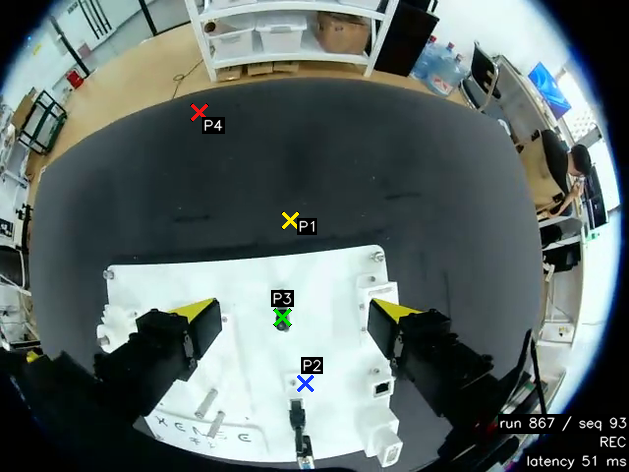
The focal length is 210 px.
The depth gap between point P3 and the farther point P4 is 6.2 centimeters.
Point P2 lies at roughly 14.7 centimeters from the camera.
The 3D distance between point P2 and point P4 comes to 30.7 centimeters.
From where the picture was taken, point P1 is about 17.8 centimeters away.
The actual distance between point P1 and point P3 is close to 8.1 centimeters.
